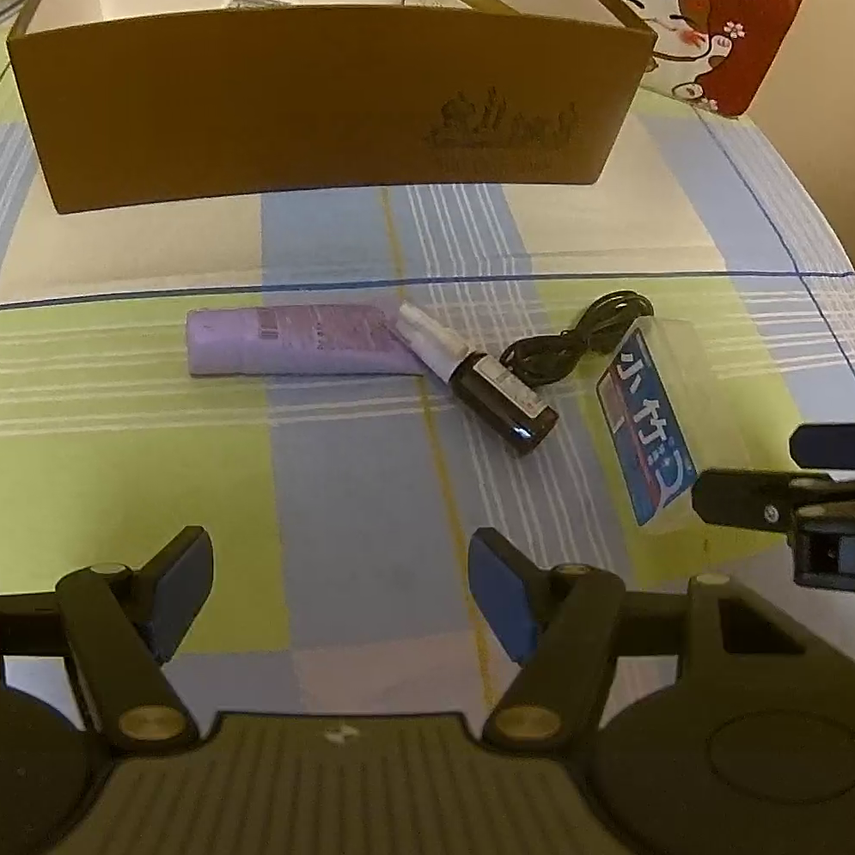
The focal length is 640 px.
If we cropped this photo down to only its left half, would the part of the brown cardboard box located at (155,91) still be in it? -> yes
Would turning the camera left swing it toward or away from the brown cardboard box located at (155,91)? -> toward
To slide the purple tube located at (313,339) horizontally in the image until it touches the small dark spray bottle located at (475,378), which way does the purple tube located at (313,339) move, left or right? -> right
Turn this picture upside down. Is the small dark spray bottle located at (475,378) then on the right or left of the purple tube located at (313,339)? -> left
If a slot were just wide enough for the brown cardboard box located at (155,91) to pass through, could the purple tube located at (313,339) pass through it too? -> yes
